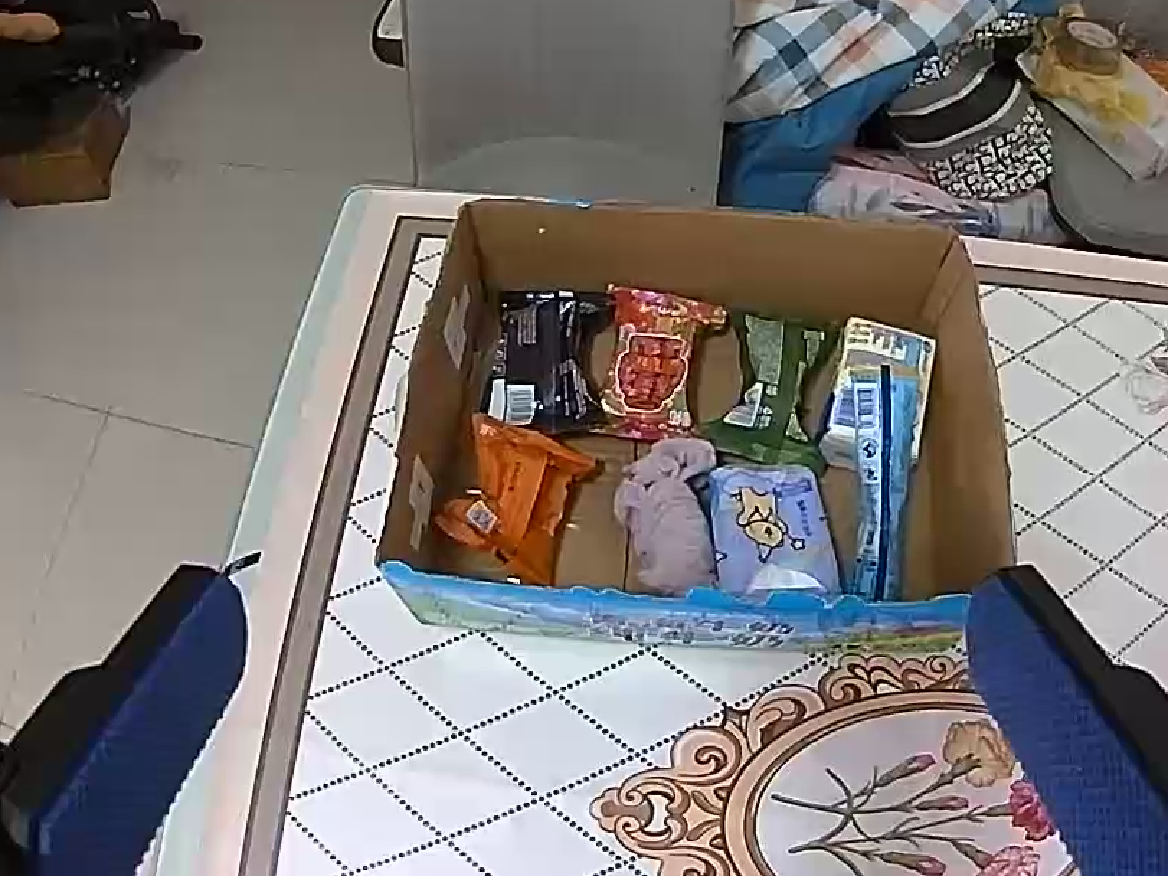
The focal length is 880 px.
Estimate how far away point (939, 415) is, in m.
0.54
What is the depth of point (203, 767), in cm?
44.7
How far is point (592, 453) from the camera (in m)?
0.56
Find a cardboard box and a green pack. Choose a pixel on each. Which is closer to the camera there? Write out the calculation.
Cardboard box: pixel (71, 169), depth ≈ 159.7 cm
Green pack: pixel (782, 356), depth ≈ 54.7 cm
Compare the depths: 54.7 < 159.7
Closer to the camera: green pack
